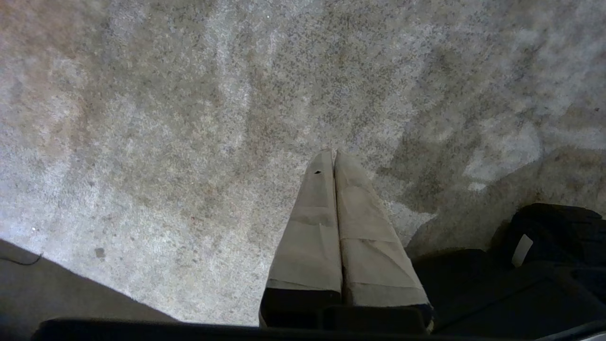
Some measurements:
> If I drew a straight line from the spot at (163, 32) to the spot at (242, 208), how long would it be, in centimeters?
approximately 26.5 cm
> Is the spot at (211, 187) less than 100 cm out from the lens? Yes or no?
yes
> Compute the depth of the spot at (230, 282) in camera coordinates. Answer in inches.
approximately 21.4 in
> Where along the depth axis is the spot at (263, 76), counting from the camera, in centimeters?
approximately 40.2 cm
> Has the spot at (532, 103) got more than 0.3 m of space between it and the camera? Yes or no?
yes
